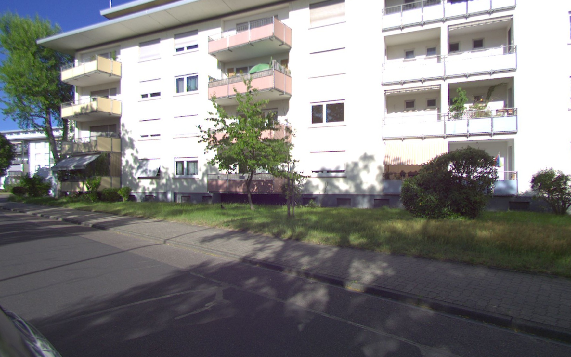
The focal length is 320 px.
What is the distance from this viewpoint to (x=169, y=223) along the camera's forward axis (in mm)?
12042

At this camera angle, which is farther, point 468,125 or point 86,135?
point 86,135

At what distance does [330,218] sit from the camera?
10646 millimetres

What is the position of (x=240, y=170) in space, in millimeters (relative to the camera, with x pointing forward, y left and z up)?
(15665, 2181, 394)

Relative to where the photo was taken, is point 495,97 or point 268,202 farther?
point 268,202

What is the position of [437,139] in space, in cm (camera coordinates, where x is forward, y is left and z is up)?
(1564, -742, 184)

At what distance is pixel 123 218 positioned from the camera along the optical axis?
1418 cm

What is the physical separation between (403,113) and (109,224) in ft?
49.6

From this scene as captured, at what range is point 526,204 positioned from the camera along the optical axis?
560 inches

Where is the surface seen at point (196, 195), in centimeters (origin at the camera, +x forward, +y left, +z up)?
(2141, 581, -108)

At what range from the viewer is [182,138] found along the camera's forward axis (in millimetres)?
21836

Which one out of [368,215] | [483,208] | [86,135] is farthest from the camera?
[86,135]

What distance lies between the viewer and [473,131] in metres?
14.9

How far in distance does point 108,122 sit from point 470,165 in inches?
985

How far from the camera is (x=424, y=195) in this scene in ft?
35.9

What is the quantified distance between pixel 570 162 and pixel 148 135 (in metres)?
24.1

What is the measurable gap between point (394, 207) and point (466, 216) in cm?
546

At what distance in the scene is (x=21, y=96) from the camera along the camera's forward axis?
25.5m

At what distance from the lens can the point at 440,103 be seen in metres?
16.9

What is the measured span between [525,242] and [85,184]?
23811 mm

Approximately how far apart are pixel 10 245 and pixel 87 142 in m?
20.8

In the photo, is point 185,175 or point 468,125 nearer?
point 468,125

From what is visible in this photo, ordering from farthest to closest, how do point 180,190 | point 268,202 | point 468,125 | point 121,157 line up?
point 121,157
point 180,190
point 268,202
point 468,125
